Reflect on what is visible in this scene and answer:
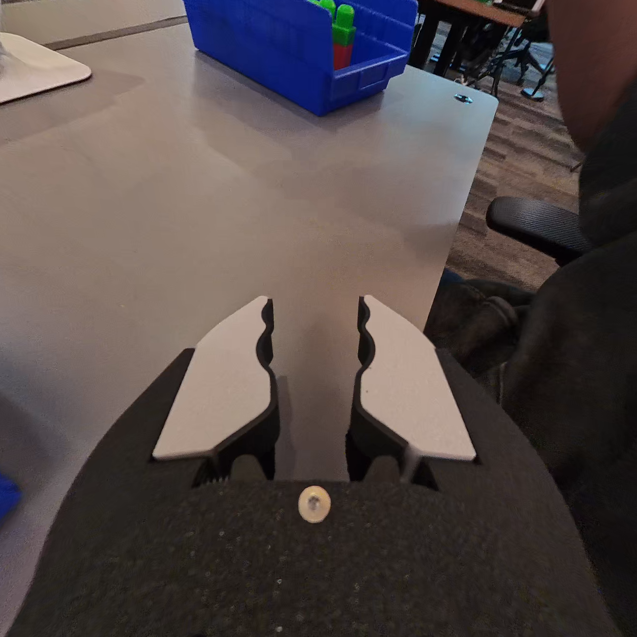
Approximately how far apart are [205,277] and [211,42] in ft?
1.442

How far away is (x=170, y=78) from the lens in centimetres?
37.2

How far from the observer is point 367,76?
0.377 m

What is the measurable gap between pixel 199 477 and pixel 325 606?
0.034 meters

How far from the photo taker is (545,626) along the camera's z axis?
3.7 centimetres

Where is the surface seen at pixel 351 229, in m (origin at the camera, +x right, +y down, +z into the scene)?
(0.032, -0.088, 0.264)

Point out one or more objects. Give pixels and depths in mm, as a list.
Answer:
- counter (172, 206): 244 mm
- bin (293, 55): 338 mm

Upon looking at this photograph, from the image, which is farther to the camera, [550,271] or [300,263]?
[550,271]

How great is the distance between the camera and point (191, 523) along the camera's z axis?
0.046 meters

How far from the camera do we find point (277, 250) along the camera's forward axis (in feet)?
0.770

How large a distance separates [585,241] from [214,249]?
17.33 inches

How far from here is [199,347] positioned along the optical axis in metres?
0.092

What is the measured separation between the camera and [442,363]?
0.086 meters

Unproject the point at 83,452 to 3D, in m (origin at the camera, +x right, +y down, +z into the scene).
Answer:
(-0.123, 0.070, 0.140)

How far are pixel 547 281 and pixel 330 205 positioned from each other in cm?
25.1

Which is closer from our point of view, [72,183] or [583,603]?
[583,603]

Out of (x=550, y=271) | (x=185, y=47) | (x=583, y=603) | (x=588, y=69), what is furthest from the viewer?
(x=550, y=271)

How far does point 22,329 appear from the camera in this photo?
16.8cm
